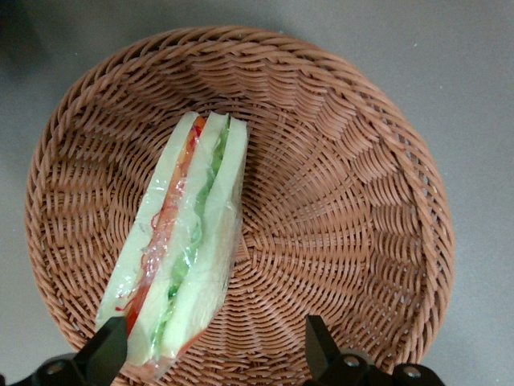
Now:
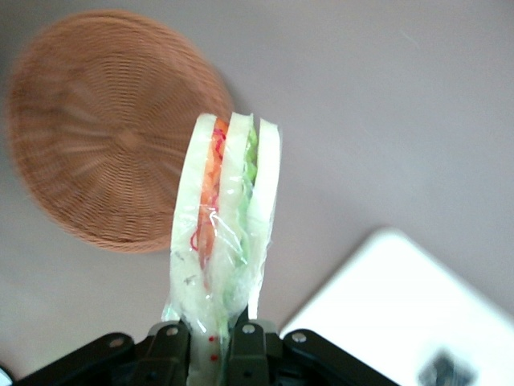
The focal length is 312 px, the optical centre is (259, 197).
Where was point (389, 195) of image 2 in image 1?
out of view
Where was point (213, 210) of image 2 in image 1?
moved
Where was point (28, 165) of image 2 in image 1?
[46, 220]
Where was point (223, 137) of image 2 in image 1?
moved
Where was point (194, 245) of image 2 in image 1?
moved
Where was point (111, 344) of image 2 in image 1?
on the gripper
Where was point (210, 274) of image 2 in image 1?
moved
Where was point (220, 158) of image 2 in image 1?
moved
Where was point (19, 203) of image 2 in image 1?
[13, 237]
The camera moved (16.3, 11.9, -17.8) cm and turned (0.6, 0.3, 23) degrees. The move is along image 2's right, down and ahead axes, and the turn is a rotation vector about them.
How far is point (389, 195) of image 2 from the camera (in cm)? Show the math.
Same point in image 1: out of view, so can't triangulate
Estimated depth ~ 43.1 cm
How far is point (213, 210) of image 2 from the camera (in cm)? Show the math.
Same point in image 1: it moved, so can't triangulate
Estimated depth ~ 14.1 cm
